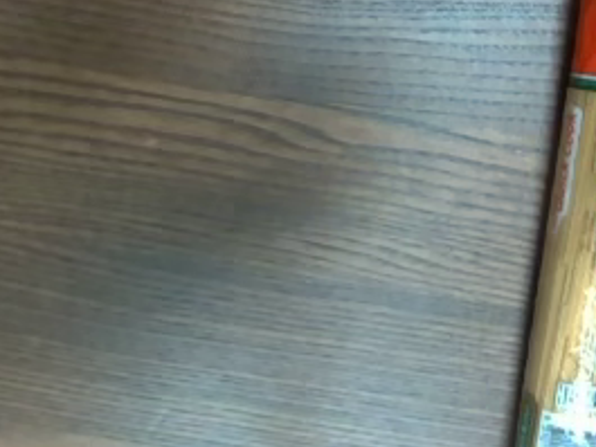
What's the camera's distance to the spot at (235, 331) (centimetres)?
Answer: 31.5 centimetres
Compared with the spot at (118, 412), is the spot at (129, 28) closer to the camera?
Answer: Yes
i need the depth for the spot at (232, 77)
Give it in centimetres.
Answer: 28.3 centimetres
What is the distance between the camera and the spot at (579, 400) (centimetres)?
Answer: 29.2 centimetres
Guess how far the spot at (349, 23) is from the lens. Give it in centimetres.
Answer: 27.6 centimetres
